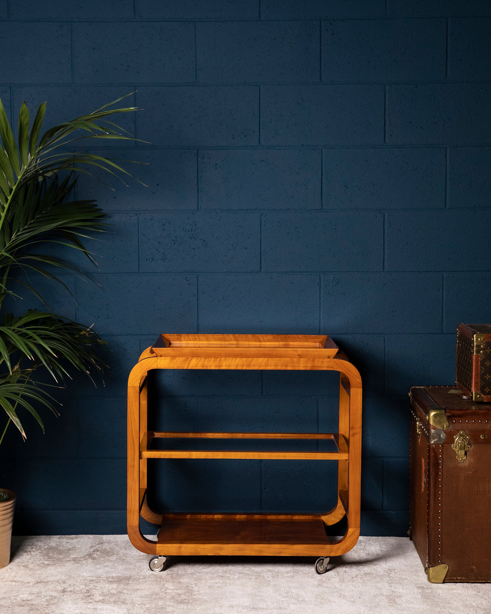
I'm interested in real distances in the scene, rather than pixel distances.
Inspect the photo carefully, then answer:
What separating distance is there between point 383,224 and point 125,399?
1.48 m

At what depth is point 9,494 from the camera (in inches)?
93.4

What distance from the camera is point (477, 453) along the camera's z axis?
6.95 feet

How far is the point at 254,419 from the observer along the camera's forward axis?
2.58 metres

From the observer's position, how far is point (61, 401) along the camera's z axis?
2.57m

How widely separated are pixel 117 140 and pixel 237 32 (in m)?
0.74

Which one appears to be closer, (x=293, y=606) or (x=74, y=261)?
(x=293, y=606)

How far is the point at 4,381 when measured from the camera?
2.14 m

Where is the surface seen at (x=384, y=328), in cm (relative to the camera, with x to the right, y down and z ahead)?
(66, 10, 254)

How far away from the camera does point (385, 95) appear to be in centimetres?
246

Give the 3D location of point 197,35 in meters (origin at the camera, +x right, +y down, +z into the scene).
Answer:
(-0.22, -1.24, 2.45)

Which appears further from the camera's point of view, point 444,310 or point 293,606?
point 444,310

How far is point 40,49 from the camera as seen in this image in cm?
246

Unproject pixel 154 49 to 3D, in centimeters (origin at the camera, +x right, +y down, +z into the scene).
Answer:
(-42, -118, 246)

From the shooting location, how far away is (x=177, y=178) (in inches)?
98.6

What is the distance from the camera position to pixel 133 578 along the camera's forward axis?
2.20 m

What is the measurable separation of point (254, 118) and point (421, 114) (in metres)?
0.77

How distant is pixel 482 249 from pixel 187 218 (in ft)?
4.56

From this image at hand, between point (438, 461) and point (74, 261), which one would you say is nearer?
point (438, 461)

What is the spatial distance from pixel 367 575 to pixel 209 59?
2.37m

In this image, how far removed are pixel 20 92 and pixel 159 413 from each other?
5.37ft
